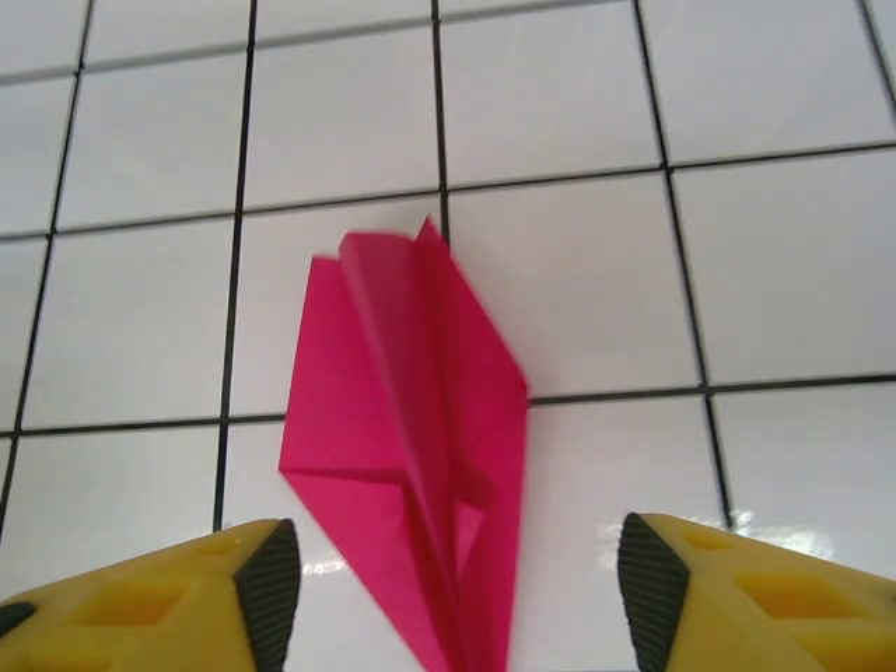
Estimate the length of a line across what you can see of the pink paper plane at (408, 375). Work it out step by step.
Physical size ~ 15.5 cm
Edges: (390, 619), (419, 233)
Apparent size = sqrt((419 - 390)**2 + (619 - 233)**2) = 387 px
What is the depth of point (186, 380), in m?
0.24
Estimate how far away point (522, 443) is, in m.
0.21
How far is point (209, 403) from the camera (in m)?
0.24
